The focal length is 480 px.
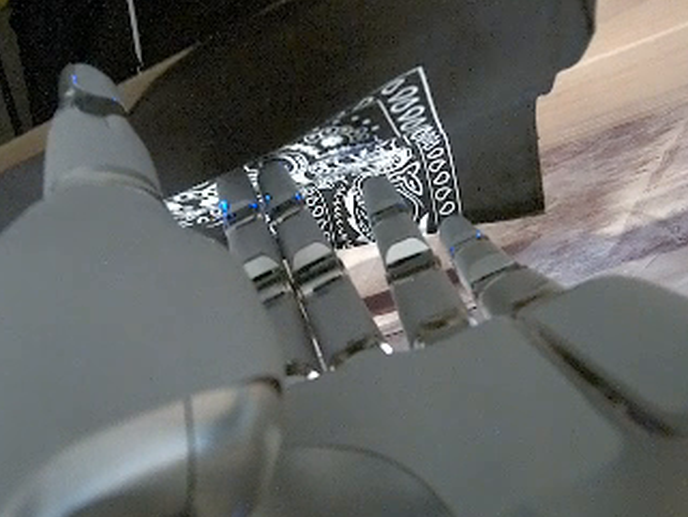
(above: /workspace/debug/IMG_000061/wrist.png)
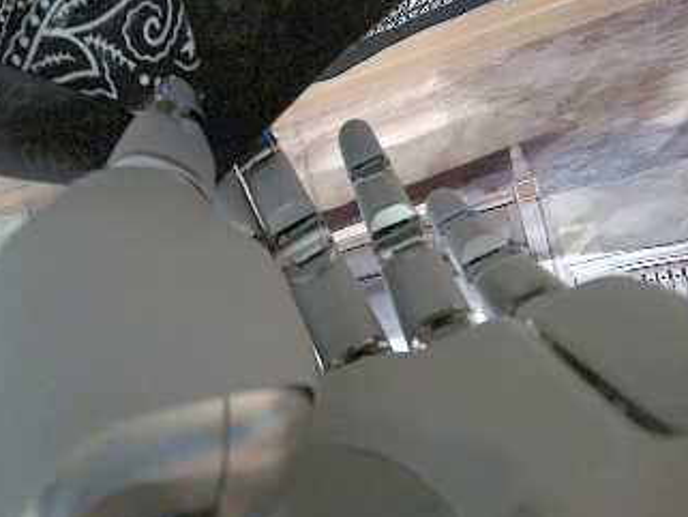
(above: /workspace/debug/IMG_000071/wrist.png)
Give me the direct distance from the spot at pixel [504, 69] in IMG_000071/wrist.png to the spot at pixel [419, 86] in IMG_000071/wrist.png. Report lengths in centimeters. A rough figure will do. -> Approx. 12 cm.
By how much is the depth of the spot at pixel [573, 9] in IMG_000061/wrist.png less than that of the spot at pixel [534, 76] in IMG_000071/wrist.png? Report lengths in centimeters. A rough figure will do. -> 53 cm.
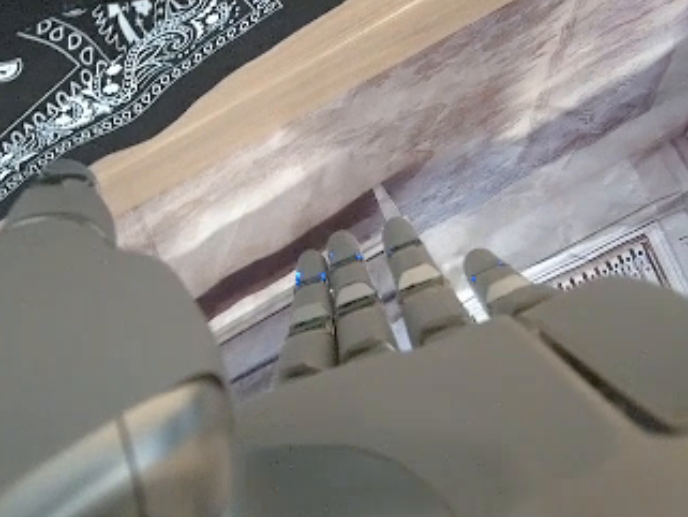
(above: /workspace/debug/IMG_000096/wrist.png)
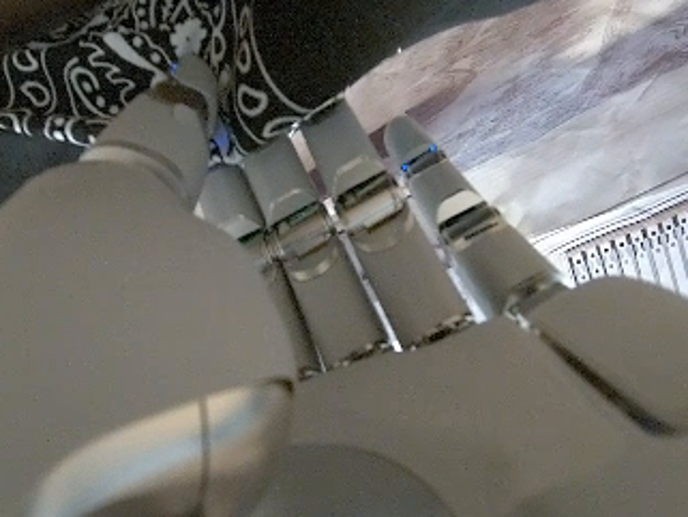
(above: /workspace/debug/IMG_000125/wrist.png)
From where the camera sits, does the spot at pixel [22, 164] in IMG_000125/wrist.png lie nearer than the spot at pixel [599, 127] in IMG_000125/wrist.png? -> Yes.
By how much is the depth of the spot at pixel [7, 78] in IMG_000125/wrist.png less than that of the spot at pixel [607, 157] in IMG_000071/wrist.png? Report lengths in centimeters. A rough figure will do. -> 51 cm.
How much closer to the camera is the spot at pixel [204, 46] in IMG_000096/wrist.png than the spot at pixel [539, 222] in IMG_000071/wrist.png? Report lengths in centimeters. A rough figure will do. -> 37 cm.
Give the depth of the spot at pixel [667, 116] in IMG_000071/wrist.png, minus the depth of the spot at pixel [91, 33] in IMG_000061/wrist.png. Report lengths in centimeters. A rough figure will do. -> -33 cm.
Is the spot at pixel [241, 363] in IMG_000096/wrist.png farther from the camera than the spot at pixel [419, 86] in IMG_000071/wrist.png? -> No.
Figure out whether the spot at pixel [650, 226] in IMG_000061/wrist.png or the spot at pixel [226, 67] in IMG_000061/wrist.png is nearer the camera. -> The spot at pixel [226, 67] in IMG_000061/wrist.png.
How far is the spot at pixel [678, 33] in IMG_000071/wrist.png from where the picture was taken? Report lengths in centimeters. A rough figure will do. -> Approx. 62 cm.
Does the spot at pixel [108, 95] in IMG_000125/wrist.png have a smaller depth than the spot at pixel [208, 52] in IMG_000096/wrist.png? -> Yes.
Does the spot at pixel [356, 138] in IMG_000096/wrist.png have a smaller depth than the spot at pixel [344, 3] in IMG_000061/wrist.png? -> No.
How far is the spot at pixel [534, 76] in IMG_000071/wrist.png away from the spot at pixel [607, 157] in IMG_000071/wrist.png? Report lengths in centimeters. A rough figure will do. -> Approx. 13 cm.
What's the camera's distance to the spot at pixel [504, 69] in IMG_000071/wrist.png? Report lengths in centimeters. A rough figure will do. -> Approx. 68 cm.
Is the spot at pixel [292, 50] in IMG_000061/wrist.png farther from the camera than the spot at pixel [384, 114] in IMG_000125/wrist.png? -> No.
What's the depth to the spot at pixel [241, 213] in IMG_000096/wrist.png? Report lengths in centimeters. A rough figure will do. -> Approx. 62 cm.
